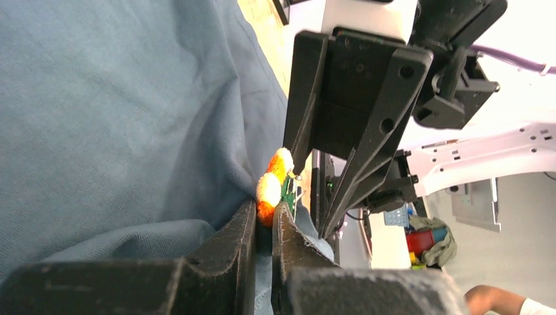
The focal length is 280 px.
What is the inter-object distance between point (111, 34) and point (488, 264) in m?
3.208

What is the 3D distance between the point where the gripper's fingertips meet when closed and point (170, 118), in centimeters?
7.9

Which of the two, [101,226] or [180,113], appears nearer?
[101,226]

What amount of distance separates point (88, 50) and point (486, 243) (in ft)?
10.729

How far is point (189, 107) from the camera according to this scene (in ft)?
0.604

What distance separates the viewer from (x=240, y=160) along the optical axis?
166 mm

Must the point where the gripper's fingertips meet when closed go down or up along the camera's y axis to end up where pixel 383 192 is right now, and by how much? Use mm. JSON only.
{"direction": "down", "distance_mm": 29}

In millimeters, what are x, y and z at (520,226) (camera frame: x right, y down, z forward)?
(2176, 611, 2543)

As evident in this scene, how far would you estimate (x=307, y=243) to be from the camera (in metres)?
0.088

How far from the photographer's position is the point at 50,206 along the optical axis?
100 mm

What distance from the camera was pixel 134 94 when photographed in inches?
5.80

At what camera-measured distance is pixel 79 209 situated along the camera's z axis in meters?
0.109

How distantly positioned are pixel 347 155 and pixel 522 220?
10.577ft

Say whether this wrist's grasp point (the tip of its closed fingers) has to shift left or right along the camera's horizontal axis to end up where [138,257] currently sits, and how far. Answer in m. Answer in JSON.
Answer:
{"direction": "left", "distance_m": 0.051}

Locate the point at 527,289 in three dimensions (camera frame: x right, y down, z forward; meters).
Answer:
(2.017, 1.073, 2.299)

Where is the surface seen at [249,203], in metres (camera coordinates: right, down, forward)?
(-0.015, 0.021, 0.132)

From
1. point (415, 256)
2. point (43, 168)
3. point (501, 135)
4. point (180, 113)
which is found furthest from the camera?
point (415, 256)

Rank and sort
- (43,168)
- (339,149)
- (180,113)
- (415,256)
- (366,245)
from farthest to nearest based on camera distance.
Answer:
(415,256)
(366,245)
(339,149)
(180,113)
(43,168)

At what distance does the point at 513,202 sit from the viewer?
2679 millimetres

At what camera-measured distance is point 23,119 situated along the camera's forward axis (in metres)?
0.098

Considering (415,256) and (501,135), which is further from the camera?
(415,256)

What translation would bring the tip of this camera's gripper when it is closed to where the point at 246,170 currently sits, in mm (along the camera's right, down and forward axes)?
(-13, -17, 14)

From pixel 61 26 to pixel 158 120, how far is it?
58 mm

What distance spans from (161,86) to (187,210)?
0.075 meters

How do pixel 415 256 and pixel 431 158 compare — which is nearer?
pixel 431 158

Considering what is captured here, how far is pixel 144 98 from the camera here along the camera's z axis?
0.153 m

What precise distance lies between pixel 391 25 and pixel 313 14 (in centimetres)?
41.2
